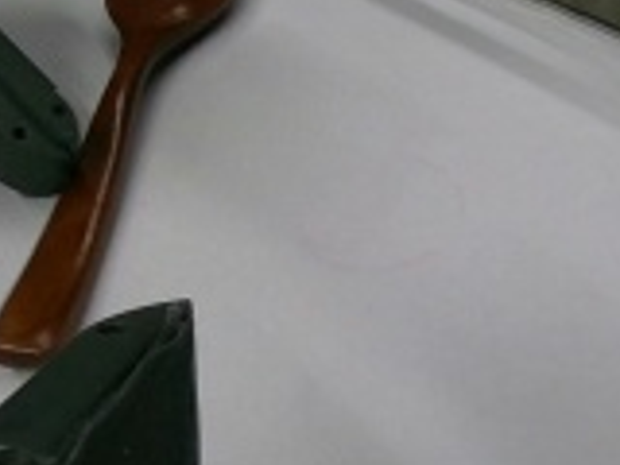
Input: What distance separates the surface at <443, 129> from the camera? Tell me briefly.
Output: The surface at <443, 129> is at a depth of 21.5 centimeters.
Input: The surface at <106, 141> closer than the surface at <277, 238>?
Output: no
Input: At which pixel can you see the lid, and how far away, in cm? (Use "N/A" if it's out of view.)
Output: N/A
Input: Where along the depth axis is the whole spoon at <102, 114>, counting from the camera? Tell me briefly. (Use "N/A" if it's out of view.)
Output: The z-distance from the camera to the whole spoon at <102, 114> is 23.8 centimeters.
